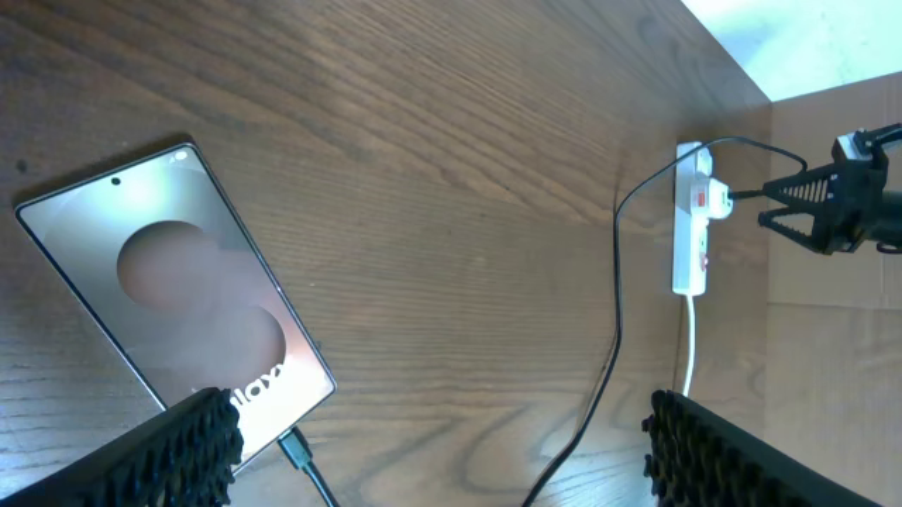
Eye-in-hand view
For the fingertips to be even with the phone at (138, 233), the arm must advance 12.6 centimetres.
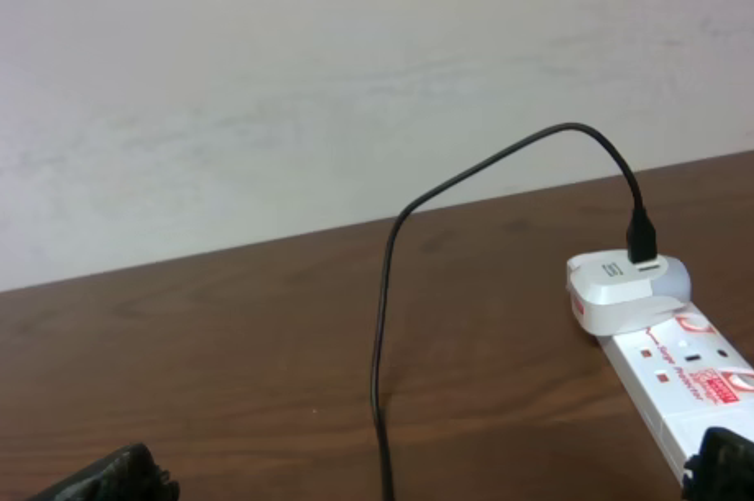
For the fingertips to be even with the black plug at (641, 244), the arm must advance 24.2 centimetres.
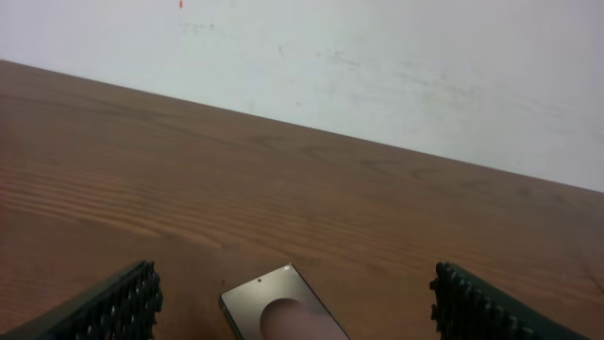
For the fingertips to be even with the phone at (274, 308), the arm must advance 11.0 centimetres.
